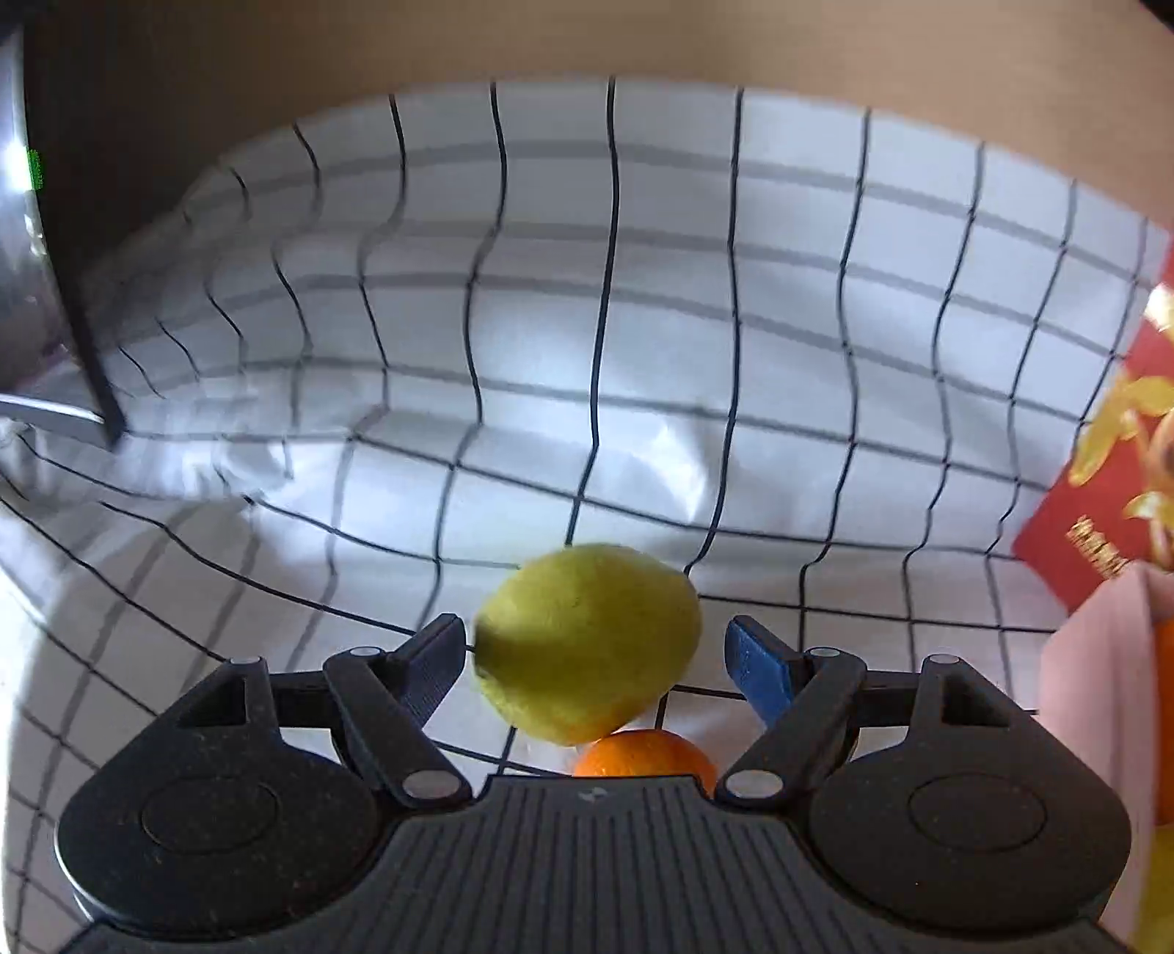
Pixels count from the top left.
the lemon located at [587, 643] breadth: 0.065m.
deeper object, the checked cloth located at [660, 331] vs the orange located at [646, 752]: The checked cloth.
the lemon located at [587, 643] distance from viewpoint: 0.138m.
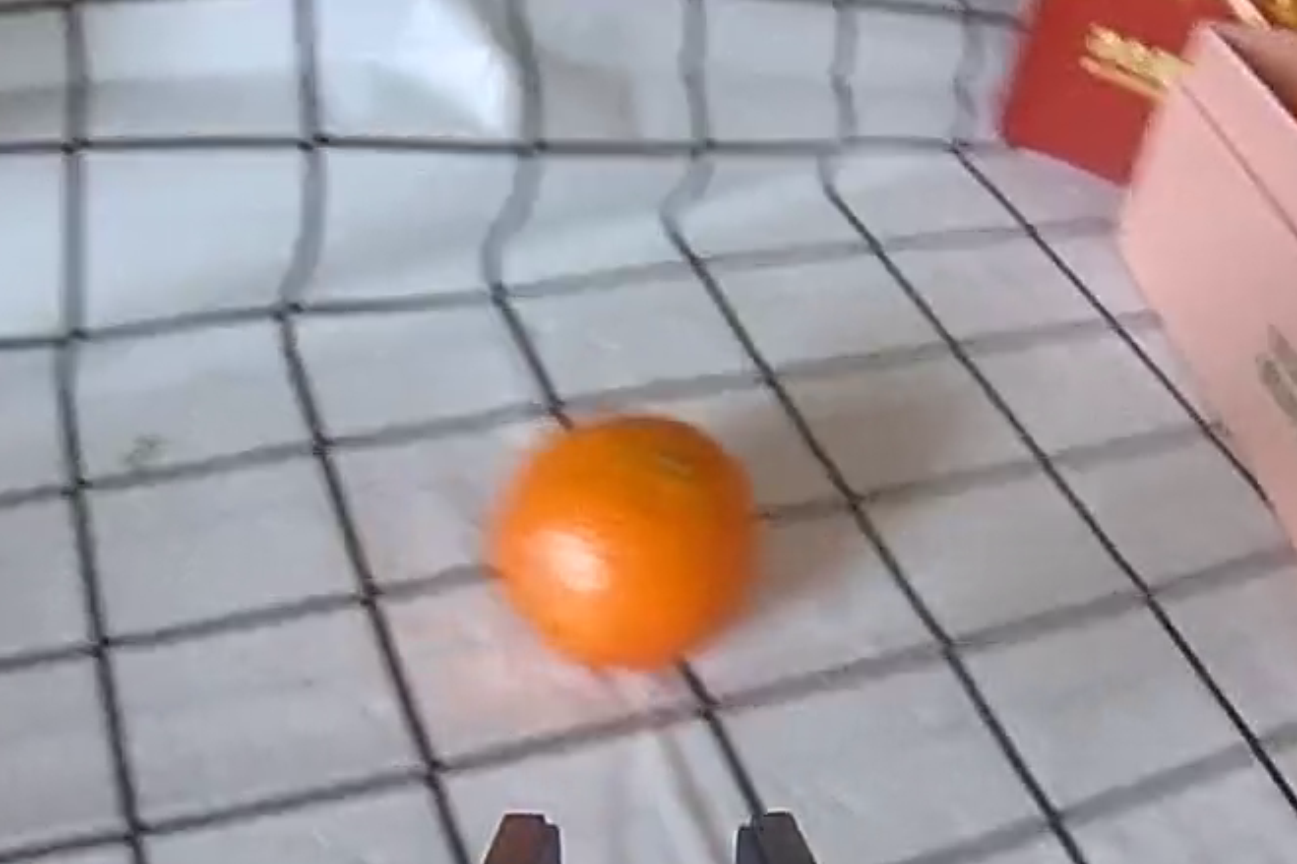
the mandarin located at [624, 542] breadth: 0.045m.
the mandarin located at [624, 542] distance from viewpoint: 0.233m.
